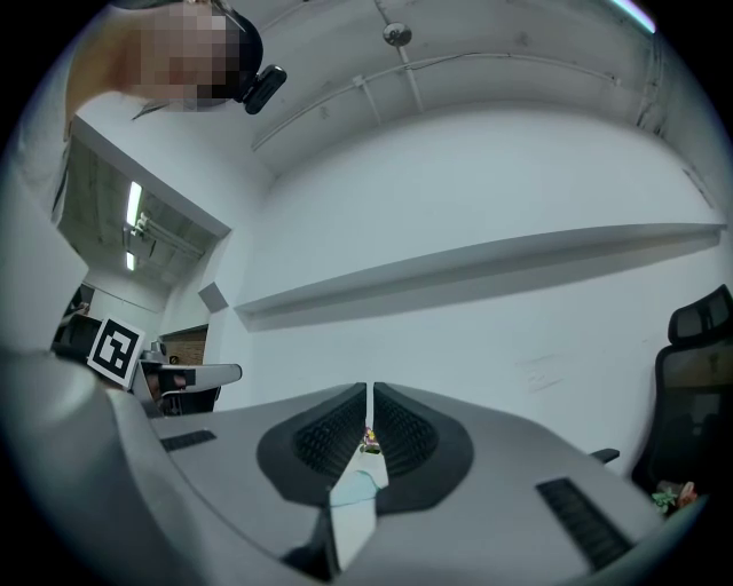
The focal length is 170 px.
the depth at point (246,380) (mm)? 996 mm.
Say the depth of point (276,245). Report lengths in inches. 41.8 in.
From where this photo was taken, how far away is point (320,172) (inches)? 49.0 in.
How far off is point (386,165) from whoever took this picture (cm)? 91.1 cm.
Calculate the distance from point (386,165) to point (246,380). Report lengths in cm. 170.2 cm.
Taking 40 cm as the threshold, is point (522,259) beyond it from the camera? Yes.
